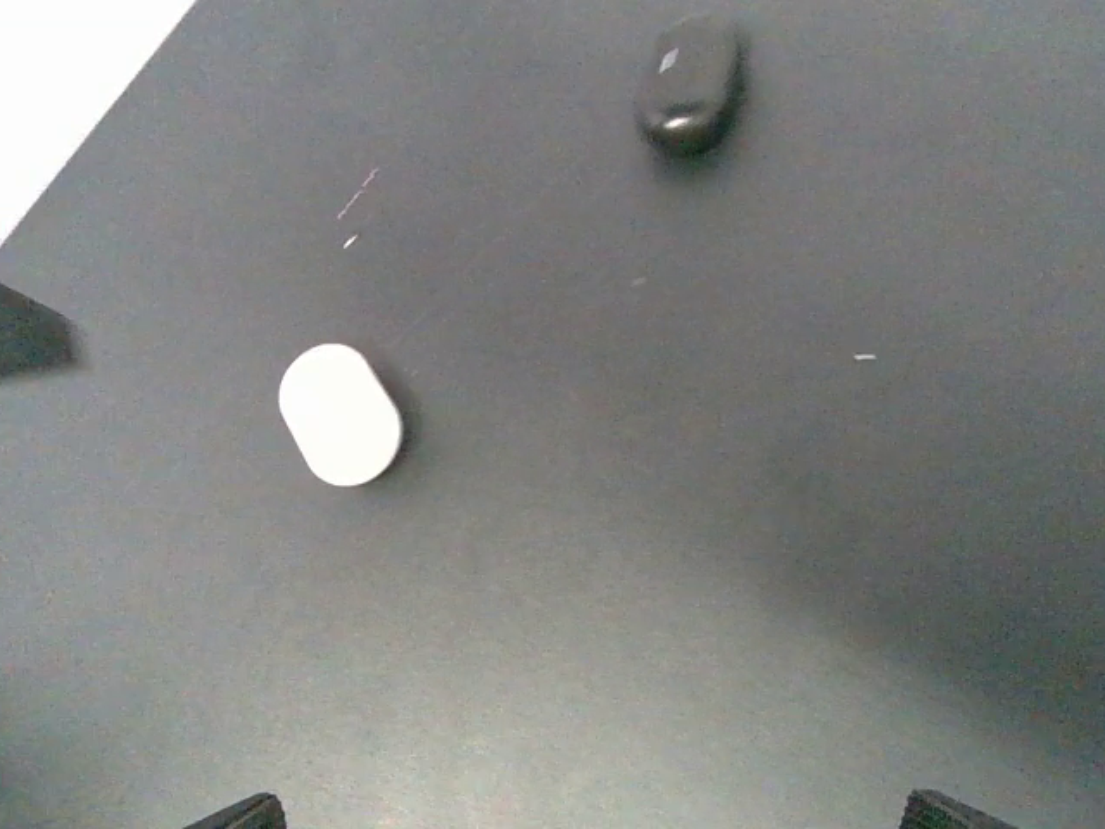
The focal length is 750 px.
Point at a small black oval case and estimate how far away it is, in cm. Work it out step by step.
Pixel: (691, 85)
Opposite edges: (648, 68), (737, 101)
Size in pixels = sqrt((737 - 648)^2 + (101 - 68)^2) = 95 px
Actual size: about 4.0 cm
Depth = focal length * actual size / size in pixels = 750 * 4.0 / 95 = 31.6 cm
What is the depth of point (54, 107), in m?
0.530
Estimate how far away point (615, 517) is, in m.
0.263
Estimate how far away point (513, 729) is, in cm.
24.7
